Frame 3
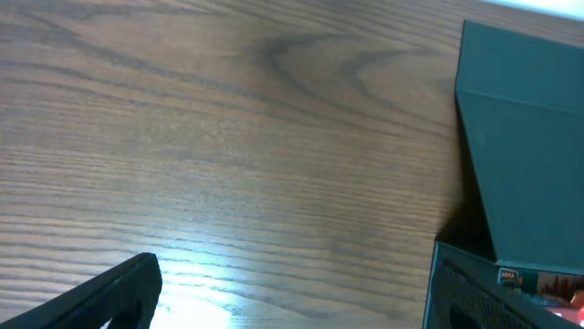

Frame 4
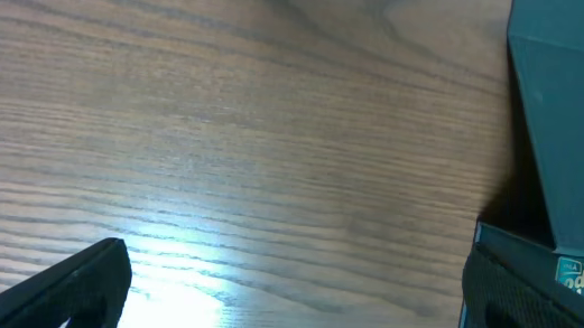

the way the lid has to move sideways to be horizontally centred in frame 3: left.
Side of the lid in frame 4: right.
